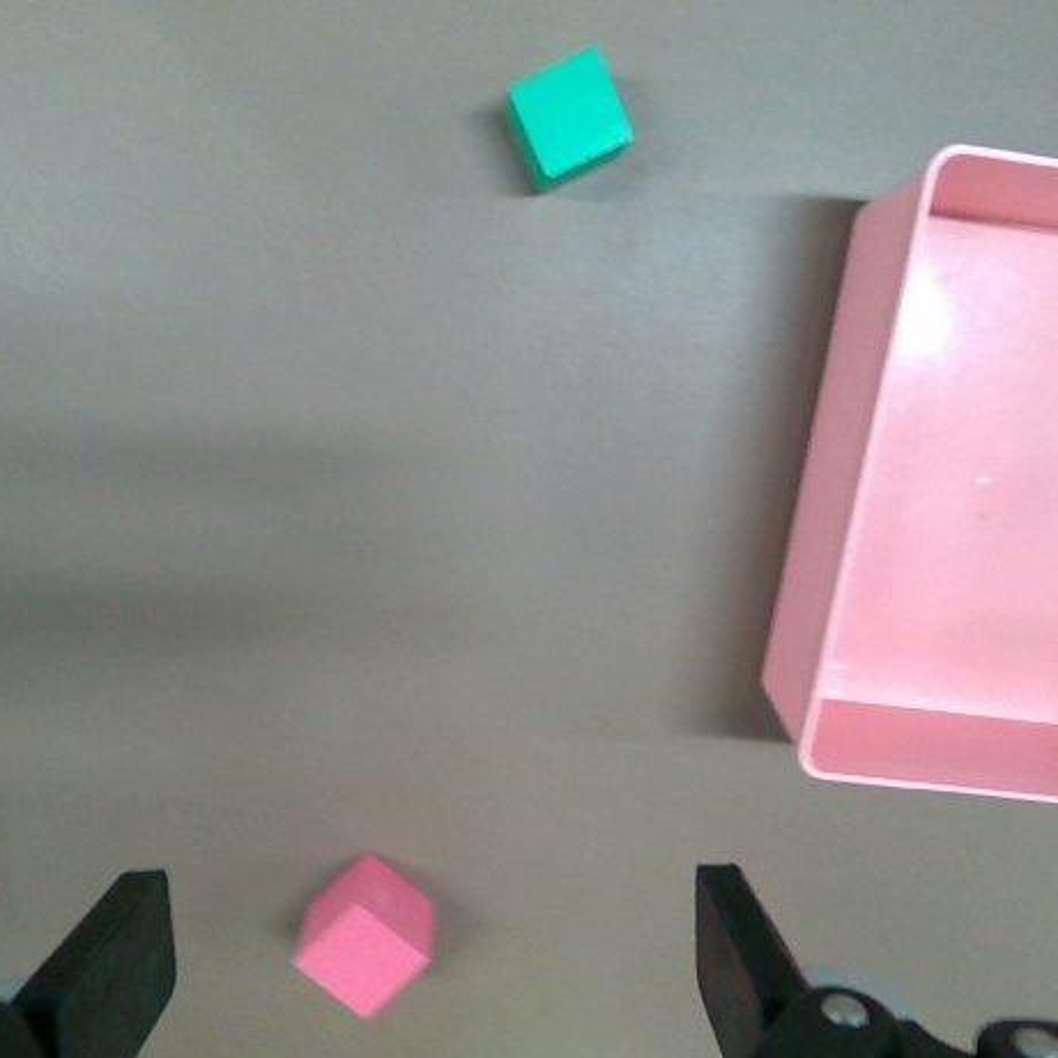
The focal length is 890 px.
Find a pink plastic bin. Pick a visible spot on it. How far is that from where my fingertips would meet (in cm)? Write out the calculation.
Where the fingertips would meet: at (434, 879), depth ≈ 16.4 cm
Pink plastic bin: at (1001, 610), depth ≈ 56.2 cm
Ahead = object depth - fingertip depth = 56.2 - 16.4 = 39.8 cm
Right of the fingertips ≈ 33.4 cm
Down from the fingertips ≈ -2.5 cm
Straight-line distance = √(ahead² + right² + down²) = √(39.8² + 33.4² + (-2.5)²) = 52.0 cm
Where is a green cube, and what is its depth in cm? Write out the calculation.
Pixel: (566, 116)
Opposite edges: (542, 69), (590, 166)
Apparent size = √((590 - 542)² + (166 - 69)²) = 108 px
Physical size ≈ 5.2 cm
Depth = focal length × physical size / apparent size = 890 × 5.2 / 108 = 42.9 cm
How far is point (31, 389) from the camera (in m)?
0.521
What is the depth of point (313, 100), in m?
0.488
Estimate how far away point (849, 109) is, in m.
0.493
